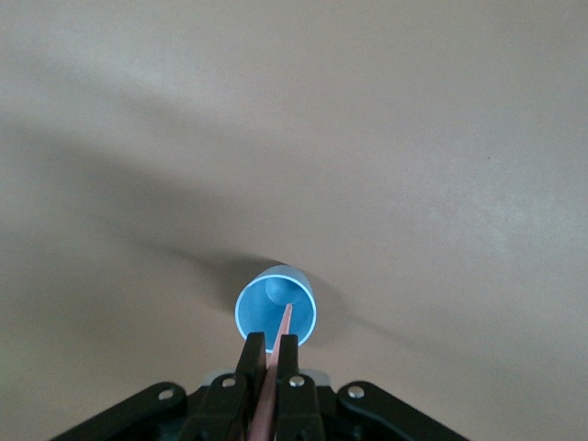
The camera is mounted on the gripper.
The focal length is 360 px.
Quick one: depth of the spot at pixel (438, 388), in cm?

44.6 centimeters.

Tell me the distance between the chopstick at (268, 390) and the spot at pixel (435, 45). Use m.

0.427 meters.

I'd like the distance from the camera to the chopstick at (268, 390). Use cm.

13.5 centimeters.

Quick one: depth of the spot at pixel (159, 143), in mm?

446 millimeters.

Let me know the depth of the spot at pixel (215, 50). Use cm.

43.1 centimeters.

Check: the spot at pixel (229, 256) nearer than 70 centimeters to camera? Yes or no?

Yes.

